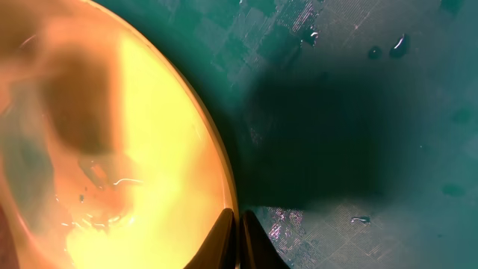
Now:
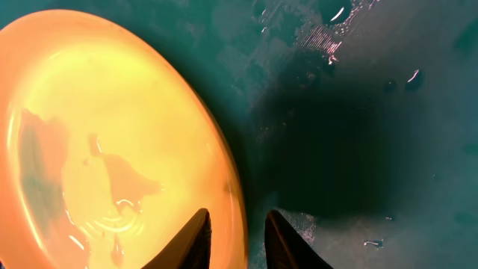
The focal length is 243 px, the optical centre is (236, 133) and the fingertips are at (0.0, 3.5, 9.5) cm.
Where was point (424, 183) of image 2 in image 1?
[412, 156]
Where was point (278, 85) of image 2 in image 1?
[259, 58]
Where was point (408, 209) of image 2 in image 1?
[396, 184]
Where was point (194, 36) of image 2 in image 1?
[170, 10]
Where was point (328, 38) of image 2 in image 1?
[308, 5]
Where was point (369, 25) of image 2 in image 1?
out of view
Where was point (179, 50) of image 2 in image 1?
[156, 26]
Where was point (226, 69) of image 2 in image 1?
[204, 44]
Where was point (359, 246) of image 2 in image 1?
[346, 223]
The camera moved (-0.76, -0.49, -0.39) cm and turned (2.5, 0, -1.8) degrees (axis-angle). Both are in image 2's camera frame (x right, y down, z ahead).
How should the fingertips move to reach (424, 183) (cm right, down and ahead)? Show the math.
Same point in image 1: (412, 156)
Lens distortion: small
With the camera's turn undone = (412, 156) rotated by (-2.5, 0, 1.8) degrees = (412, 172)
Disparity in x = 412 − 424 = -12 px
Pixels from centre = 412 − 236 = 176 px
Depth = (focal length × move right − pixels from centre × move ahead) / disparity = (243 × (-0.76) − 176 × (-0.39)) / (-12) = (-184.68 − (-68.64)) / (-12) = -116.04 / (-12) = 9.7 cm
Right of the camera = (x − centre x) × depth / focal length = (424 − 236) × 9.7 / 243 = 7.5 cm
Down from the camera = (y − centre y) × depth / focal length = (183 − 133) × 9.7 / 243 = 2.0 cm
From the fingertips = (right, down, depth) − fingertips = (7.5, 2.0, 9.7) − (0.0, 3.5, 9.5) = (7.5, -1.5, 0.2) cm
Between the fingers? no
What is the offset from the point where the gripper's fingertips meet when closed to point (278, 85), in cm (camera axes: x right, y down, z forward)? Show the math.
Same point in image 1: (259, 58)
Lens distortion: small
With the camera's turn undone = (259, 58) rotated by (-2.5, 0, 1.8) degrees = (261, 70)
Disparity in x = 261 − 278 = -17 px
Pixels from centre = 261 − 236 = 25 px
Depth = (focal length × move right − pixels from centre × move ahead) / disparity = (243 × (-0.76) − 25 × (-0.39)) / (-17) = (-184.68 − (-9.75)) / (-17) = -174.93 / (-17) = 10.3 cm
Right of the camera = (x − centre x) × depth / focal length = (278 − 236) × 10.3 / 243 = 1.8 cm
Down from the camera = (y − centre y) × depth / focal length = (85 − 133) × 10.3 / 243 = -2.0 cm
From the fingertips = (right, down, depth) − fingertips = (1.8, -2.0, 10.3) − (0.0, 3.5, 9.5) = (1.8, -5.5, 0.8) cm
Between the fingers? no
